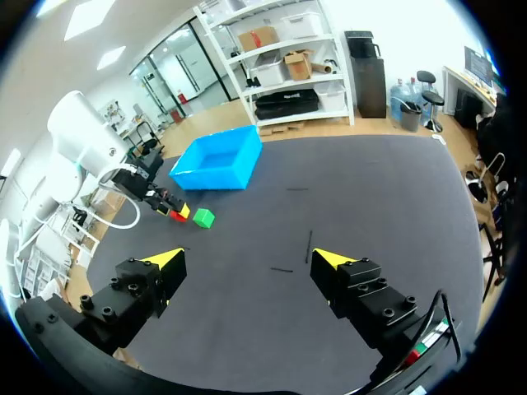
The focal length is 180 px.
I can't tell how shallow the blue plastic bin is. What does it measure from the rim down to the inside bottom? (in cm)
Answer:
7.2 cm.
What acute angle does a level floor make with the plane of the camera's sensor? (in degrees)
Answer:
43 deg.
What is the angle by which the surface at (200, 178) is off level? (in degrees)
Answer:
87 deg.
